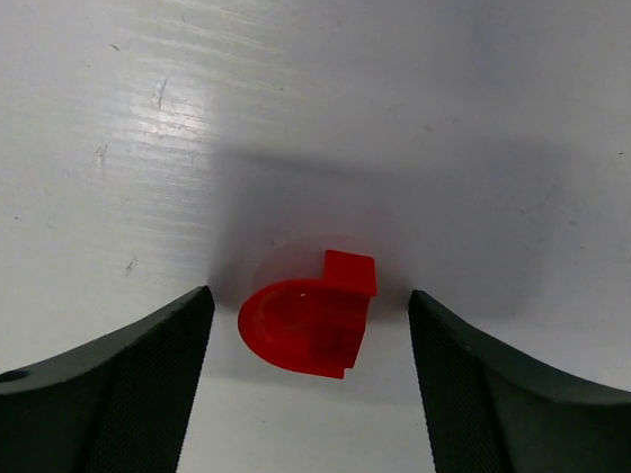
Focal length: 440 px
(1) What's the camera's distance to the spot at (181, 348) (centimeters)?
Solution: Depth: 12.3 cm.
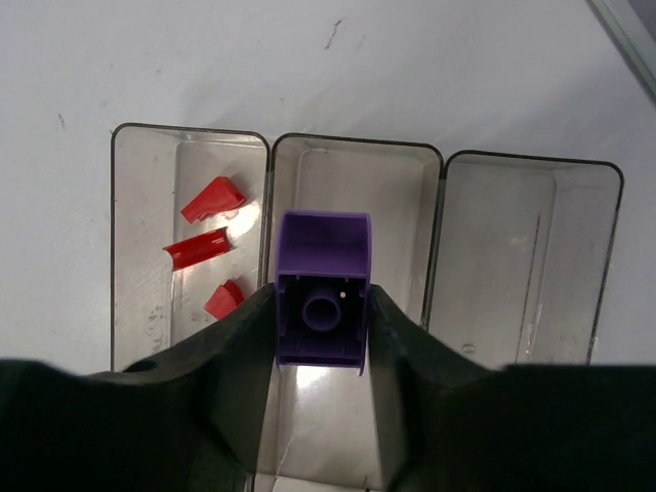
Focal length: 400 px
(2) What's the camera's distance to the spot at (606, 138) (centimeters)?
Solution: Depth: 23.1 cm.
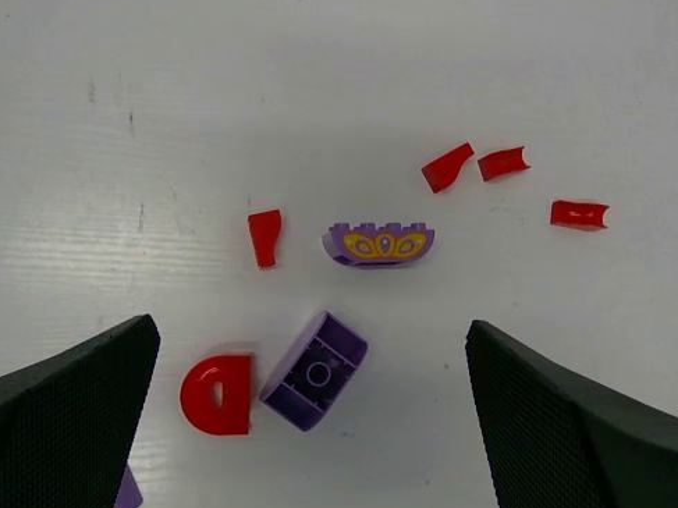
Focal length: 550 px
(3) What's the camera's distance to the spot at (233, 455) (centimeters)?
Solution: Depth: 31.9 cm.
